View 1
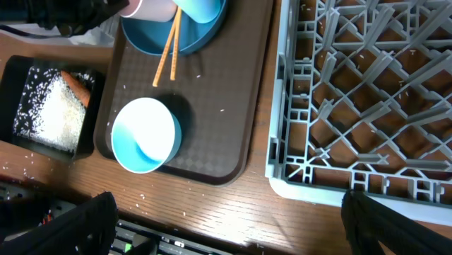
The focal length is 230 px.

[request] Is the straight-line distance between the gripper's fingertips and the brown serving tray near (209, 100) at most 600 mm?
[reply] Yep.
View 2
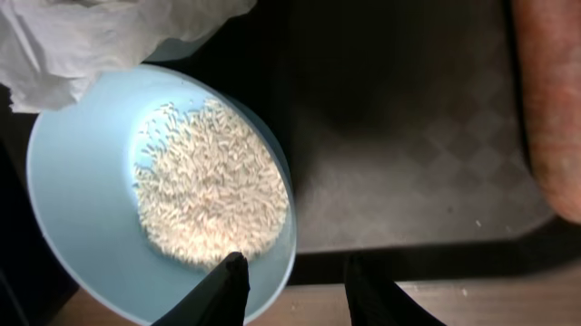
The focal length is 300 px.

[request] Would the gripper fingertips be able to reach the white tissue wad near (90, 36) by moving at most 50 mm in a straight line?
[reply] Nope.
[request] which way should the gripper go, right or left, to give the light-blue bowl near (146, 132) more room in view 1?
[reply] Right.
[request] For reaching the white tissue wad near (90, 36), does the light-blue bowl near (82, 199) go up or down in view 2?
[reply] Up.
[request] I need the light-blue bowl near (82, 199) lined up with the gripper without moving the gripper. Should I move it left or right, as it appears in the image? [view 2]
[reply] Right.
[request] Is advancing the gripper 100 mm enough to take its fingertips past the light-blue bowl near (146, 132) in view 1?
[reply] Nope.
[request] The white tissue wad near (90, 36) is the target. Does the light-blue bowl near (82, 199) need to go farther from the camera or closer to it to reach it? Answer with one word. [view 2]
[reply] Closer.
